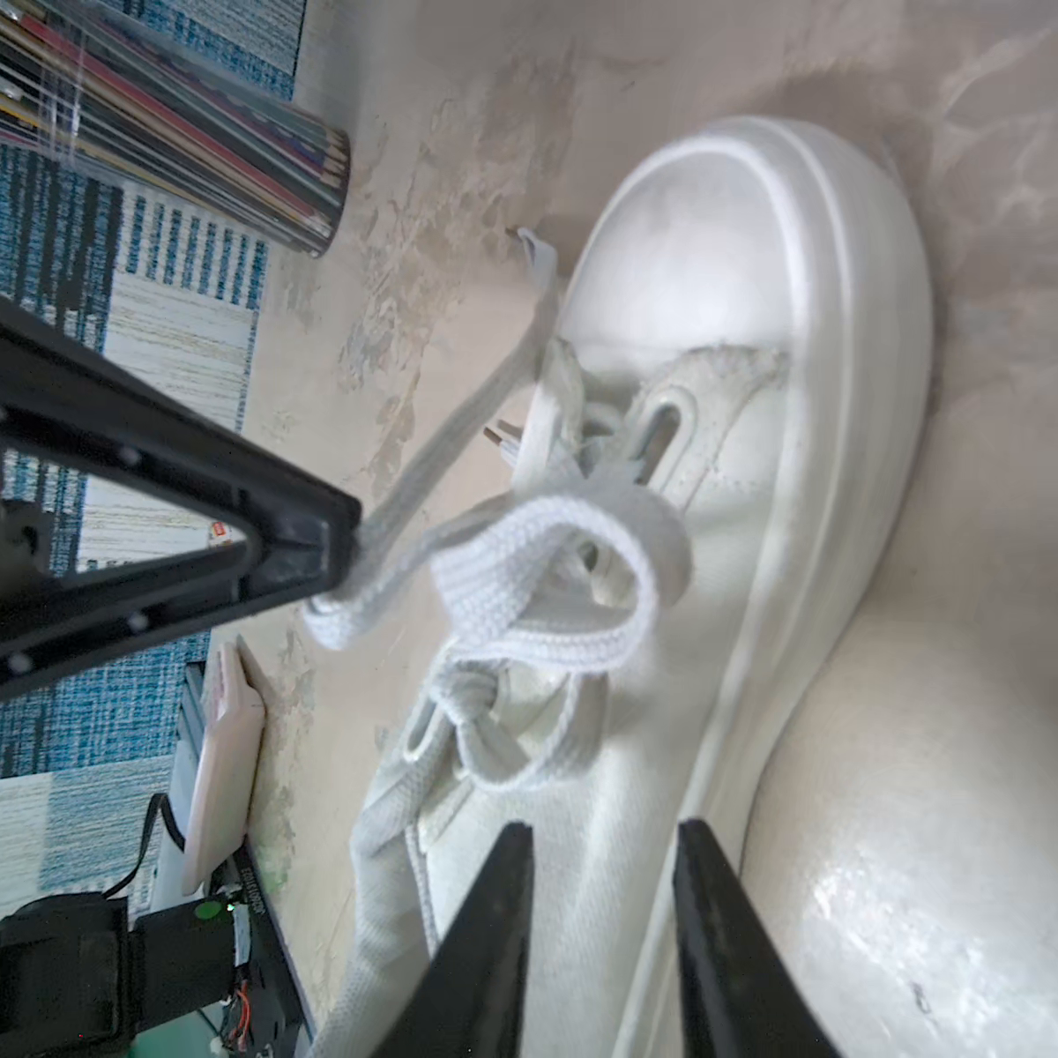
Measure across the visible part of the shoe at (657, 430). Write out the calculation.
Actual size ≈ 15.8 cm
Opposite edges: (448, 922), (789, 121)
Size in the image = √((789 − 448)² + (922 − 121)²) = 871 px
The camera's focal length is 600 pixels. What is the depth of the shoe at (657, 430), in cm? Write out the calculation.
Depth = focal length × actual size ÷ size in the image = 600 × 15.8 ÷ 871 = 10.9 cm
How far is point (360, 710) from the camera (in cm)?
32.8
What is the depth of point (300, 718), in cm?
39.1
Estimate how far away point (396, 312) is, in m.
0.332
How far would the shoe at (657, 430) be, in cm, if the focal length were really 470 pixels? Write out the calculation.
Depth = focal length × actual size ÷ size in the image = 470 × 15.8 ÷ 871 = 8.5 cm
